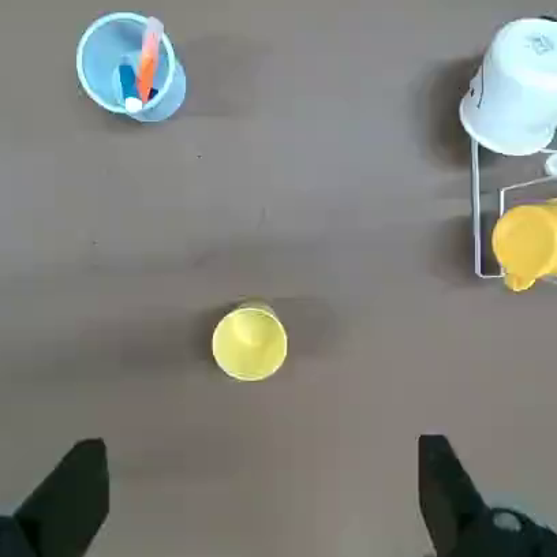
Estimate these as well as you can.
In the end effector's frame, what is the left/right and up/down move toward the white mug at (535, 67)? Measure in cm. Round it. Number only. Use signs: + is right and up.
[21, 18]

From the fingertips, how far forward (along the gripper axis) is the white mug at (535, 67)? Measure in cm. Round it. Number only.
30

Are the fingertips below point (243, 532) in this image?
no

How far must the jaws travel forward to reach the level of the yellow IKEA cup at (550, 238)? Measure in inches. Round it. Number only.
12

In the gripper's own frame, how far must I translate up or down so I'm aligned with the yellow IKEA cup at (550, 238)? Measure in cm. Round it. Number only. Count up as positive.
3

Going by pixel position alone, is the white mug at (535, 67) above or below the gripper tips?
above

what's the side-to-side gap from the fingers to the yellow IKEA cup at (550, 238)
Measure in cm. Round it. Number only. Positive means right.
23

